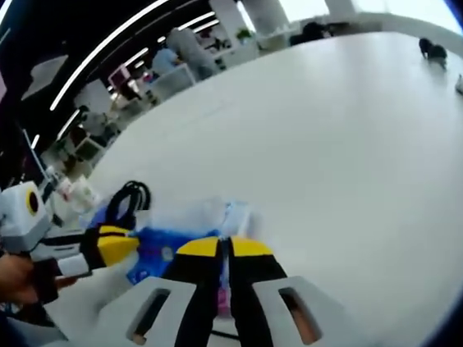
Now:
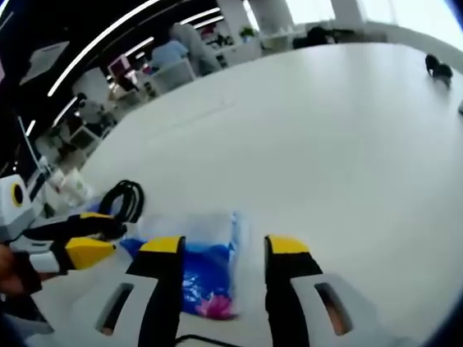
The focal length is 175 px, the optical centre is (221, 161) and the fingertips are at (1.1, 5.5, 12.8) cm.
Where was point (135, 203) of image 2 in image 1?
[142, 202]
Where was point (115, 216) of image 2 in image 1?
[122, 216]
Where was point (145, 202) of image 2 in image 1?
[152, 201]
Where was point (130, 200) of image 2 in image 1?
[137, 200]
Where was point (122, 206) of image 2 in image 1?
[129, 206]
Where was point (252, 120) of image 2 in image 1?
[251, 116]
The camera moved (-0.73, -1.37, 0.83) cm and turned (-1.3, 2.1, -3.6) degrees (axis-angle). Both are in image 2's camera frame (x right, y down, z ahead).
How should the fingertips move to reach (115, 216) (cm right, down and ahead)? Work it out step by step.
Same point in image 1: (122, 216)
Lens distortion: too large to triangulate
Estimated depth ≈ 23.1 cm
Right of the camera ≈ -16.9 cm
Down from the camera ≈ 8.9 cm
From the fingertips = (right, down, depth) − fingertips = (-16.9, 8.9, 23.1) − (1.1, 5.5, 12.8) = (-18.0, 3.4, 10.3) cm
If I closed now, would that point be between the fingertips? no
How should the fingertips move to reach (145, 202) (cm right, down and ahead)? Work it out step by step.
Same point in image 1: (152, 201)
Lens distortion: small
Corrected for the turn = (152, 201) rotated by (1.3, -2.1, 3.6) degrees = (143, 193)
Shift in y = 193 − 202 = -9 px, too small to triangulate
Estimated depth ≈ 26.7 cm
Right of the camera ≈ -12.6 cm
Down from the camera ≈ 6.9 cm
From the fingertips = (right, down, depth) − fingertips = (-12.6, 6.9, 26.7) − (1.1, 5.5, 12.8) = (-13.7, 1.4, 13.9) cm
If I closed now, would that point be between the fingertips? no
